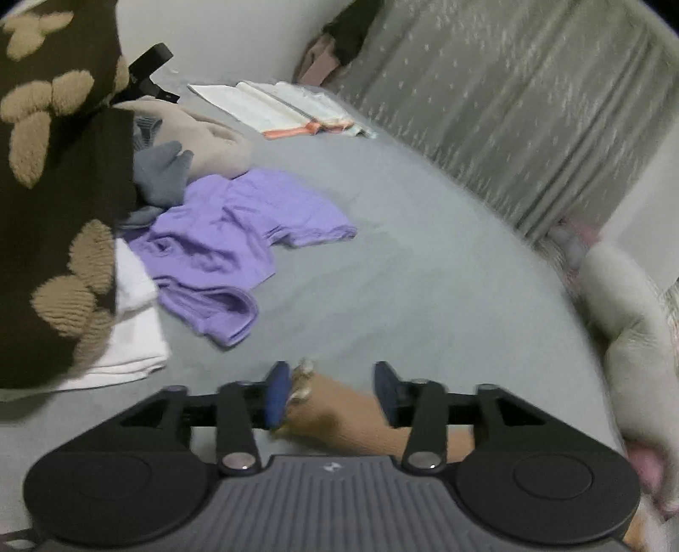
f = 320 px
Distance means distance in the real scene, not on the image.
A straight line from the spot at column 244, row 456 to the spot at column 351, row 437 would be 143 millimeters long.
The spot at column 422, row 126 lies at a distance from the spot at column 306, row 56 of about 969 millimeters.
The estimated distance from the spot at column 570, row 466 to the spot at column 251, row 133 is 631 millimeters.
